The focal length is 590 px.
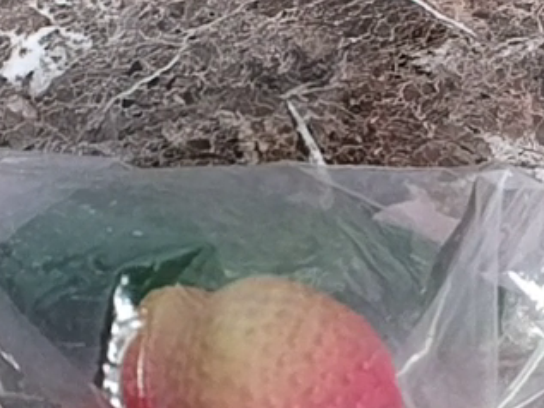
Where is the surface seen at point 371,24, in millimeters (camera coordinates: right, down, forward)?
(42, -76, 240)

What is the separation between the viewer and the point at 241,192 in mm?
195

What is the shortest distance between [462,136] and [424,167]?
27mm

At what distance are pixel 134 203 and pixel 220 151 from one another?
0.038 meters

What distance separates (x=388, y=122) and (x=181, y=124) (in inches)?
3.17

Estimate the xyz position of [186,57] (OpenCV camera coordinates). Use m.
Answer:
(-0.031, -0.054, 0.209)

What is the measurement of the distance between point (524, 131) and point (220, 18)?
0.460 ft

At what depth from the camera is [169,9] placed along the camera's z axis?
21.4 cm

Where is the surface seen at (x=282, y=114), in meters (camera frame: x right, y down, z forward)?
(0.004, -0.033, 0.212)

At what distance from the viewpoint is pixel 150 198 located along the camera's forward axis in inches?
7.15

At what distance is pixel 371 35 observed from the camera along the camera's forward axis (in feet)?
0.779

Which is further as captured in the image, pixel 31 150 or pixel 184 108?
pixel 184 108

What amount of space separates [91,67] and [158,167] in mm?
45

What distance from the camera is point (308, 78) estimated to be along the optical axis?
22.0 cm

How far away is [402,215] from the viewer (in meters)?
0.208

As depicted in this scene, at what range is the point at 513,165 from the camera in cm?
23.7

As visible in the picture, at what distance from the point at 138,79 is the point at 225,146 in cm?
3.9

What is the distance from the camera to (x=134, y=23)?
20.8cm

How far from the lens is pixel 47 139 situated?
18.4 centimetres
